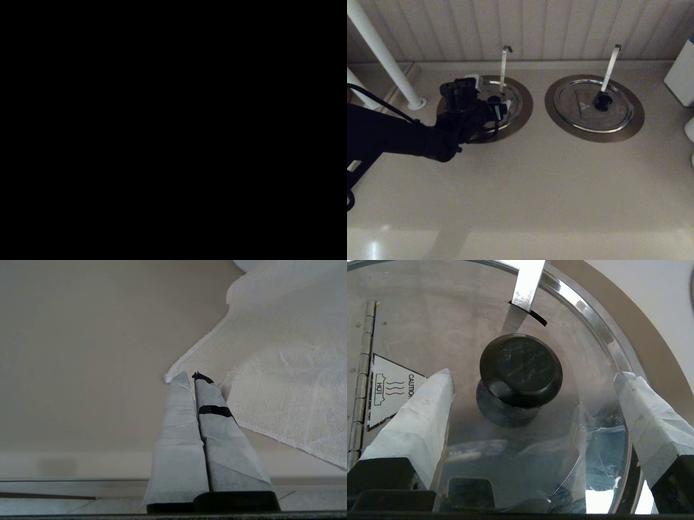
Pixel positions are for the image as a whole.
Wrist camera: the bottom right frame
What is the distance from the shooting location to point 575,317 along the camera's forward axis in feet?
0.644

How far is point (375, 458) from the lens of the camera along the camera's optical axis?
78 millimetres

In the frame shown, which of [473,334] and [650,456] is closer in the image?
[650,456]

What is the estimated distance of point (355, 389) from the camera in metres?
0.141

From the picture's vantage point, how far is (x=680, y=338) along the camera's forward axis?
210 millimetres

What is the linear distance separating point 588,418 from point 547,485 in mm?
55

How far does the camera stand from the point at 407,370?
0.154 meters

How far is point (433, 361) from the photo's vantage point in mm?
162

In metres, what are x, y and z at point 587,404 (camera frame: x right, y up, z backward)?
(0.049, -0.011, -0.173)

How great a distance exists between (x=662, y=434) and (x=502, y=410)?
0.305 feet

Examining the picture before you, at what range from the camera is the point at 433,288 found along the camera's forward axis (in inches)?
7.08

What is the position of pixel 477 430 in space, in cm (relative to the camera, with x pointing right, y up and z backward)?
(-2.8, -2.6, -15.0)

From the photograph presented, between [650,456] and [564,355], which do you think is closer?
[650,456]

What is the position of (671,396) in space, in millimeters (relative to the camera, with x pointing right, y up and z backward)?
(114, -5, -178)

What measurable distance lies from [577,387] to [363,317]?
0.159 m

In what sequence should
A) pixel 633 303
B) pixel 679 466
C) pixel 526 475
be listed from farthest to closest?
pixel 633 303 > pixel 526 475 > pixel 679 466

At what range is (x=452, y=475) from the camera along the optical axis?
0.134 meters

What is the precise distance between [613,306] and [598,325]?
0.071ft

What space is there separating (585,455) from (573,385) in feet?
0.173

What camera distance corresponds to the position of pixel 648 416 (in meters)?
0.108

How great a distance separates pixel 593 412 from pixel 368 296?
18.1cm

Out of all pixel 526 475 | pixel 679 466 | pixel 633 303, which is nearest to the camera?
pixel 679 466

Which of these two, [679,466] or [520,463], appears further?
[520,463]
